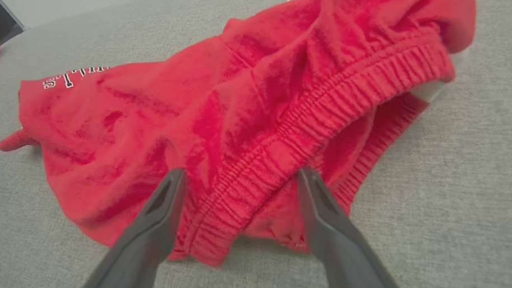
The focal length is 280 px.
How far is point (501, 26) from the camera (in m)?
0.172
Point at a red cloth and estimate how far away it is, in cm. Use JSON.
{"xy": [280, 97], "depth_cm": 11.0}
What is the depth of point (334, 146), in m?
0.116
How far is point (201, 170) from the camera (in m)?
0.115
